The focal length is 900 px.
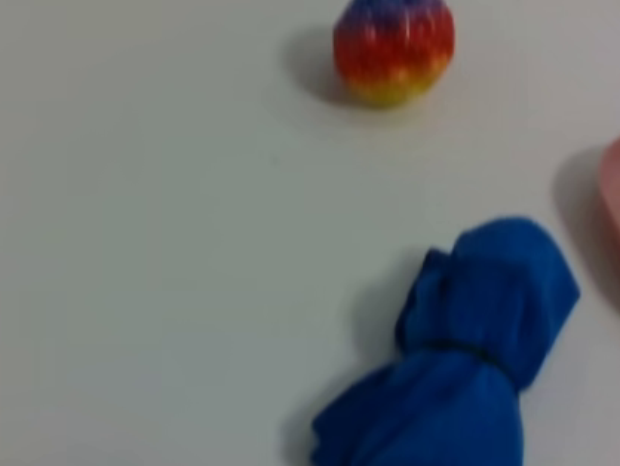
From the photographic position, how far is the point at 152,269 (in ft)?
1.51

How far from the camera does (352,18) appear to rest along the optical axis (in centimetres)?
53.7

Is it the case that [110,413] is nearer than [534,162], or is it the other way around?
[110,413]

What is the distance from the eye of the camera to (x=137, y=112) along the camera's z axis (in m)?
0.53

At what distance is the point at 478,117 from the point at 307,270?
167 millimetres

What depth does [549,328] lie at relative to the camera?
15.82 inches

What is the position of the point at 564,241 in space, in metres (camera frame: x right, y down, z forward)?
(0.139, 0.005, 0.502)

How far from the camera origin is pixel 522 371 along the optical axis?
390 mm

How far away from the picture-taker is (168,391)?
0.42 m

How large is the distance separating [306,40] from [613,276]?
24.6 centimetres

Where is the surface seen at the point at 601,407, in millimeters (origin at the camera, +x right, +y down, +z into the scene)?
(137, 82, 431)

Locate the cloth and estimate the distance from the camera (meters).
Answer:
(450, 386), 0.369 meters

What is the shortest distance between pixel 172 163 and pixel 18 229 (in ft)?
0.31

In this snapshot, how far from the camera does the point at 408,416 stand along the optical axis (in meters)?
0.36

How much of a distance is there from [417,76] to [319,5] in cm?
12.1

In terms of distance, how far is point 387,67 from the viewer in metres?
0.53

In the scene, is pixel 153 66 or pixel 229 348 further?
pixel 153 66
